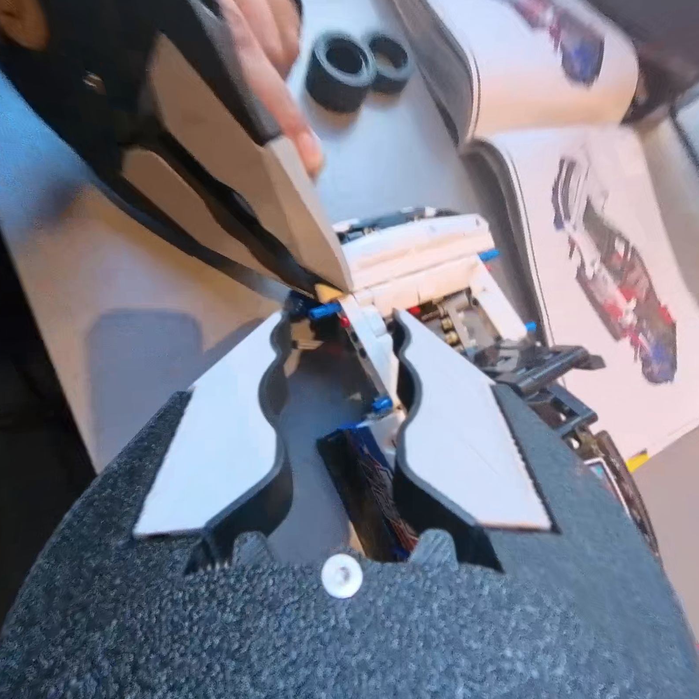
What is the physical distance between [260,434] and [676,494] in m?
0.330

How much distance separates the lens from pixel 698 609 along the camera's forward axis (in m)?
0.246

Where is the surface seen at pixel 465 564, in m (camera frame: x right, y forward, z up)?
(0.022, 0.067, -0.041)

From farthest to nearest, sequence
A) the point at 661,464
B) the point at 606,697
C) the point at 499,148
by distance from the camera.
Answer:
the point at 661,464, the point at 499,148, the point at 606,697

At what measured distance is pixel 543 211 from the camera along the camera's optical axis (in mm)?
249

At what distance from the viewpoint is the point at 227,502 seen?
65 mm

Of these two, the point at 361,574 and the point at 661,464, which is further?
the point at 661,464

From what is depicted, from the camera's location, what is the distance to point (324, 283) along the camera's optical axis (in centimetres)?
15.8

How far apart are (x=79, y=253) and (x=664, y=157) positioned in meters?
0.511

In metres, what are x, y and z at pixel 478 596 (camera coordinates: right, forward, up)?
(0.018, 0.050, -0.034)

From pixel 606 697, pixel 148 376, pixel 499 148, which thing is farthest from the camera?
pixel 499 148

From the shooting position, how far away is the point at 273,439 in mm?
78

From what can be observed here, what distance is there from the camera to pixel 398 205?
0.236 meters

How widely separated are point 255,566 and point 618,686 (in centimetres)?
4.7

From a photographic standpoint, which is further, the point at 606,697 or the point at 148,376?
the point at 148,376

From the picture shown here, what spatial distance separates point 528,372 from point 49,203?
22.5 centimetres

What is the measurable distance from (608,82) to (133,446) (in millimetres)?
415

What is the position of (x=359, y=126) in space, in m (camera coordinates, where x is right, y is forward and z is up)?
(0.007, 0.240, 0.152)

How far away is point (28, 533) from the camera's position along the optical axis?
20.2cm

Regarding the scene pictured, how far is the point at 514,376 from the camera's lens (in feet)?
0.430

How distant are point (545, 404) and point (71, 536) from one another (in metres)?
0.167

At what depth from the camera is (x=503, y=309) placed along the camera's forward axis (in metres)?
0.191
